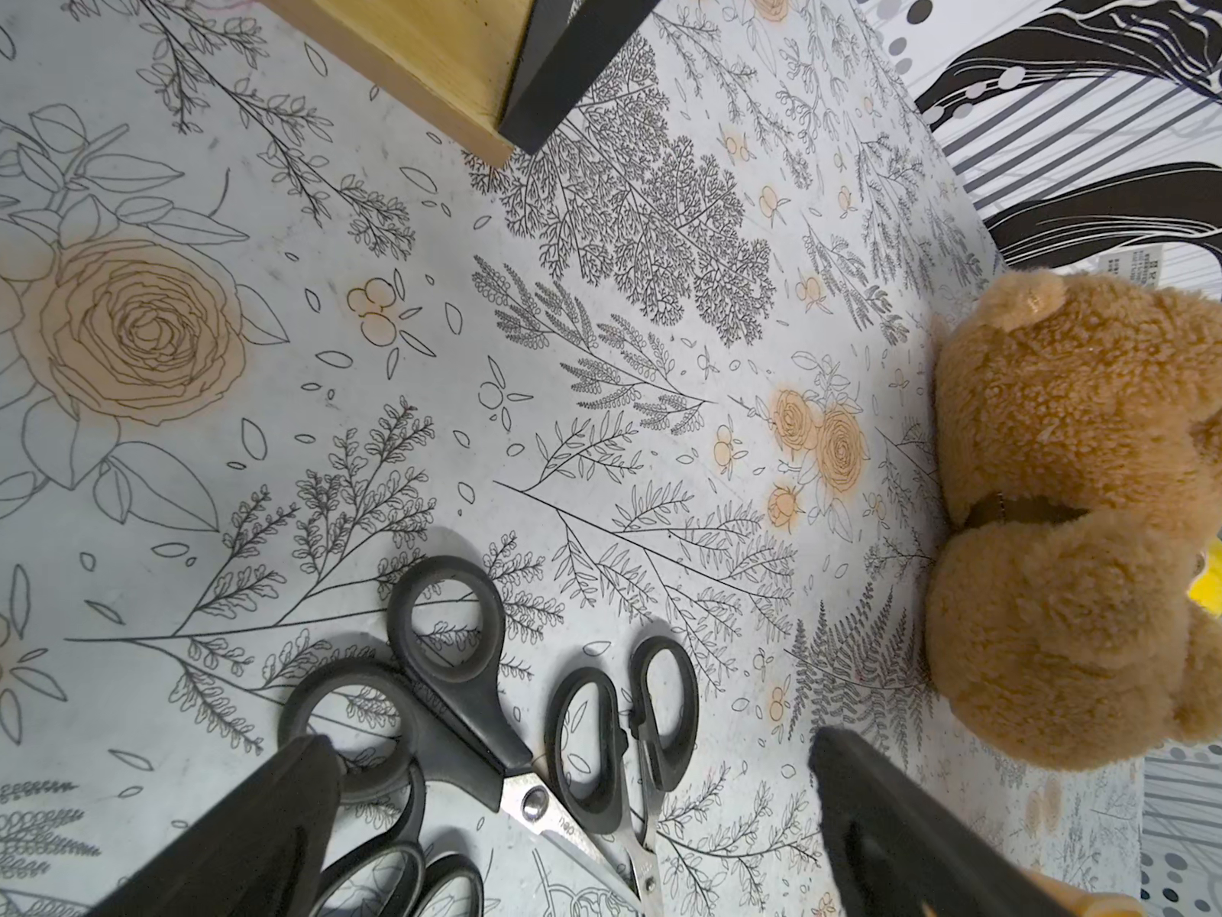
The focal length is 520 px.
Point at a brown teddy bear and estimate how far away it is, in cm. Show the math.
Pixel: (1113, 399)
Endpoints: (1097, 765), (1117, 279)
Size in the image = sqrt((1117 - 1097)^2 + (765 - 279)^2) = 486 px
Actual size: about 21.5 cm
Depth = focal length * actual size / size in the image = 520 * 21.5 / 486 = 23.0 cm
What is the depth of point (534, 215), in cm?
17.4
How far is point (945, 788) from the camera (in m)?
0.309
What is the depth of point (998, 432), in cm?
27.1
